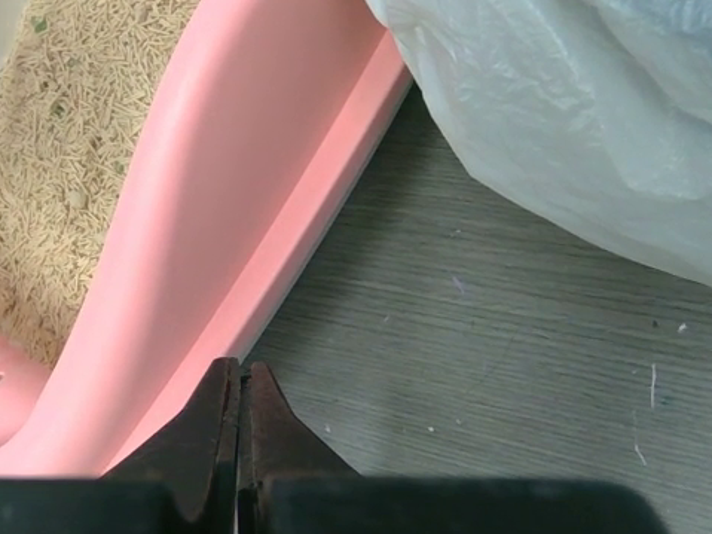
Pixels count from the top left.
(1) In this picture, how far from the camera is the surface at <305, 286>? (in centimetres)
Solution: The camera is 30.6 centimetres from the surface at <305, 286>.
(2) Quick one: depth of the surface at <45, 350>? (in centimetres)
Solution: 31.9 centimetres or so.
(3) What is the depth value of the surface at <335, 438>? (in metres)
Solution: Depth: 0.287 metres.
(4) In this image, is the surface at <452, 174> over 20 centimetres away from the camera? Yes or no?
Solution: Yes
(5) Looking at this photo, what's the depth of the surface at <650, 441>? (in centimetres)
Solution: It's roughly 26.2 centimetres from the lens.
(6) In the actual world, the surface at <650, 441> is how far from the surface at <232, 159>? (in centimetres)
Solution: Best guess: 19.1 centimetres.
